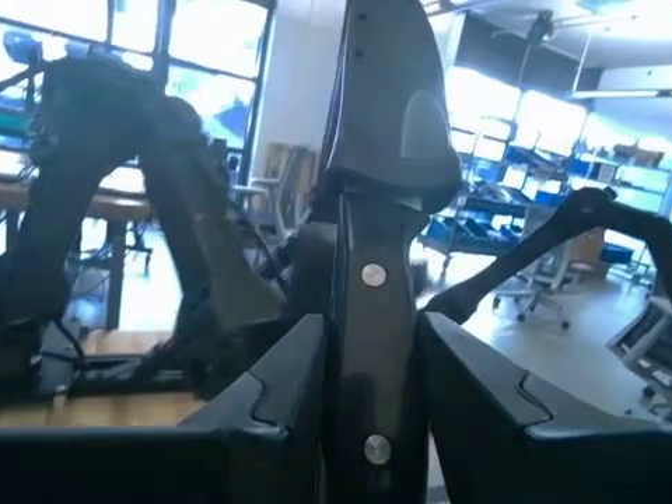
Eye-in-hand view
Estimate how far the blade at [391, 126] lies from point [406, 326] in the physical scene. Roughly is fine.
approximately 0.06 m
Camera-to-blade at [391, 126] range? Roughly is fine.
approximately 0.13 m
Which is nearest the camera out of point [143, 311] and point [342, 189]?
point [342, 189]
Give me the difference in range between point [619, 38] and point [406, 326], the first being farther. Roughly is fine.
approximately 4.59 m
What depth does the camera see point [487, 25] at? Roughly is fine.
approximately 4.92 m
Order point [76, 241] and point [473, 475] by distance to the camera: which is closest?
point [473, 475]
